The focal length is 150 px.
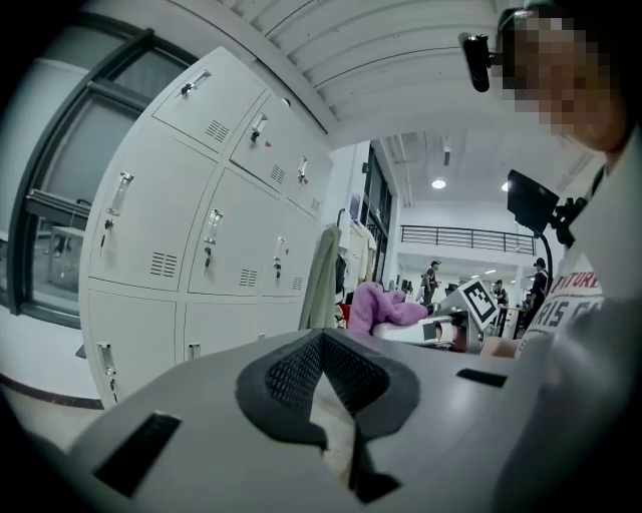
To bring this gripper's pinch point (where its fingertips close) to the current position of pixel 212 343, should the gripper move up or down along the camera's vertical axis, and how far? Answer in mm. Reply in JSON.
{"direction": "down", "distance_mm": 251}

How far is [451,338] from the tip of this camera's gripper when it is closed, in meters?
0.160

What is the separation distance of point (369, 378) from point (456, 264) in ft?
22.501

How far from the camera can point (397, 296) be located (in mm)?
175

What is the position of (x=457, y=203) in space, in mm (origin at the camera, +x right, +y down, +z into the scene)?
(5350, -2069, 4589)

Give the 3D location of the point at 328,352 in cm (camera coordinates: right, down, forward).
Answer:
(0.5, 6.6, 9.4)

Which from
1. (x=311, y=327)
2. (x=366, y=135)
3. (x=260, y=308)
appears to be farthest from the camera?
(x=366, y=135)

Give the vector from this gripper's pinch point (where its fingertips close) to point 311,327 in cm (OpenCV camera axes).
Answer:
(-9.2, 53.3, 107.1)

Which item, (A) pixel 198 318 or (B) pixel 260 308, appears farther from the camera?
(B) pixel 260 308

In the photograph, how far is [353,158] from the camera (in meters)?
2.126

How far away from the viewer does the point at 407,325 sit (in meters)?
0.153

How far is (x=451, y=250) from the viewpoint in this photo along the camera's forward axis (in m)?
4.570

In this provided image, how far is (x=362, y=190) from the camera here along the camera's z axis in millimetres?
2450

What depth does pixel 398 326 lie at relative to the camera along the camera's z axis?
0.154 metres

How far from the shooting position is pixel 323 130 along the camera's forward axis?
147.8cm

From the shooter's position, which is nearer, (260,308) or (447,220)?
(260,308)

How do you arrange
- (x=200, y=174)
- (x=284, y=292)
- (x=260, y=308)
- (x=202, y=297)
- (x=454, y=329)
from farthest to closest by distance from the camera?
1. (x=284, y=292)
2. (x=260, y=308)
3. (x=202, y=297)
4. (x=200, y=174)
5. (x=454, y=329)

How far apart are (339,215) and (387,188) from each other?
4569mm

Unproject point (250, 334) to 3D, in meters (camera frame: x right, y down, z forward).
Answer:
(-0.295, 0.323, 0.553)

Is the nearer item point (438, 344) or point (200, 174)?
point (438, 344)

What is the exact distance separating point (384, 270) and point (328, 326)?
13.853 feet

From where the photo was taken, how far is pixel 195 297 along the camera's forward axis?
378mm

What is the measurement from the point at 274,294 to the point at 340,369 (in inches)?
24.34

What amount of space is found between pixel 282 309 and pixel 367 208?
10.238 feet

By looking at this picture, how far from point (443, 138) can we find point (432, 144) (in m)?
0.365

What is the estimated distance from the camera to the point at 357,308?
0.514 ft

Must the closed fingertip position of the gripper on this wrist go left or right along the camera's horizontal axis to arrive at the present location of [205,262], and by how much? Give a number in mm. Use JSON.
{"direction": "left", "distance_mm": 368}
